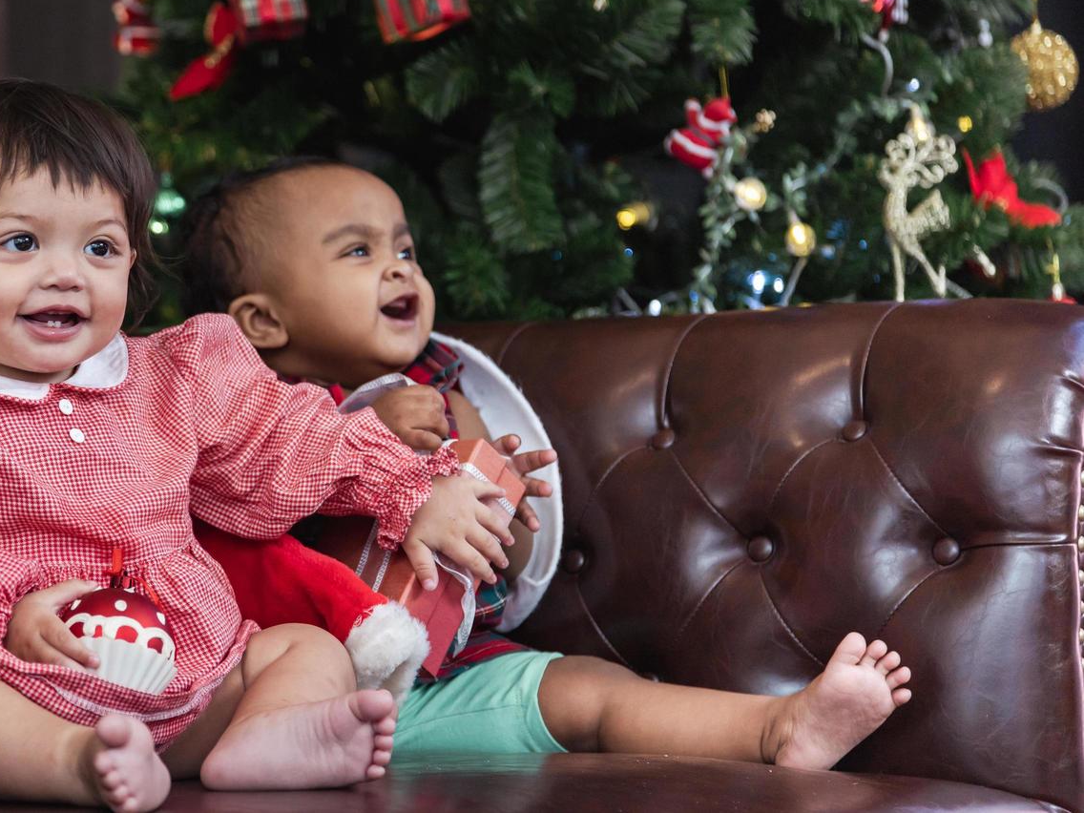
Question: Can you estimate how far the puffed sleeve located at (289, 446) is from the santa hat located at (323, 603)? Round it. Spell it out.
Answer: ten centimetres

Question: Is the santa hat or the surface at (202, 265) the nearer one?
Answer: the santa hat

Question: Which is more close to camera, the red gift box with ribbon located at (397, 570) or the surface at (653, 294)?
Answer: the red gift box with ribbon located at (397, 570)

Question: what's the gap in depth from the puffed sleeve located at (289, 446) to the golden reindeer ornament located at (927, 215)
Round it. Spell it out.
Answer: thirty centimetres

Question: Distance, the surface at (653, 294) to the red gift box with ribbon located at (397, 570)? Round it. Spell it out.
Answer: fifty-seven centimetres

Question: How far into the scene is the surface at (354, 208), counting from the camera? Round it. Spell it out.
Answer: one hundred forty-five centimetres

